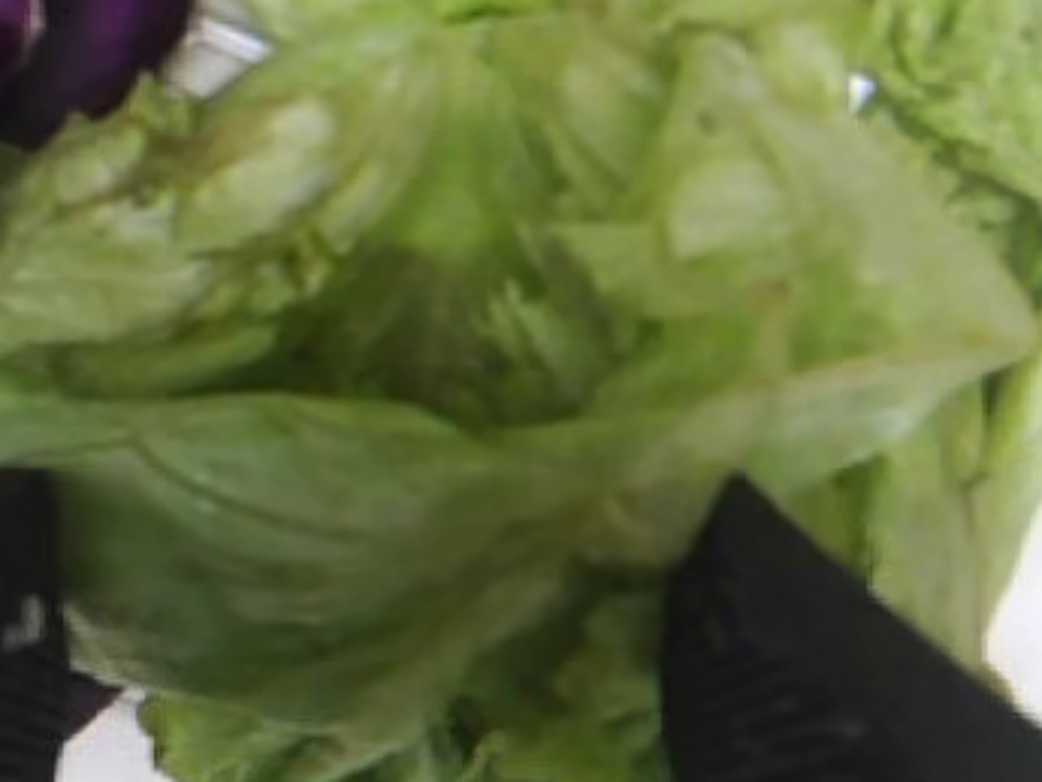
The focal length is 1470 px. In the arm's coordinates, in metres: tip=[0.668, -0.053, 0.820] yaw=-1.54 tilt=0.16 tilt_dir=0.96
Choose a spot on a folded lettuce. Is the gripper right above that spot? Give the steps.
Folded lettuce: at (511, 288)
Going straight down, the gripper lands at: (365, 588)
Offset right in the image ≈ 0.010 m
Offset up in the image ≈ 0.020 m
Image right, in the arm's axes = (cos(yaw), sin(yaw)) = (cos(-1.54), sin(-1.54)) = (0.031, -1.000)
Image up, in the arm's axes = (-sin(yaw), cos(yaw)) = (1.000, 0.031)
Move = offset right * image right + offset up * image up = 0.010 * (0.031, -1.000) + 0.020 * (1.000, 0.031) = (0.020, -0.009) m
Goal = tip + move = (0.668, -0.053) + (0.020, -0.009) = (0.688, -0.062) m
Distance to move = sqrt(0.020^2 + (-0.009)^2) = 0.022 m
Lined up (within 0.02 m)? 0.022 >= 0.02, so no
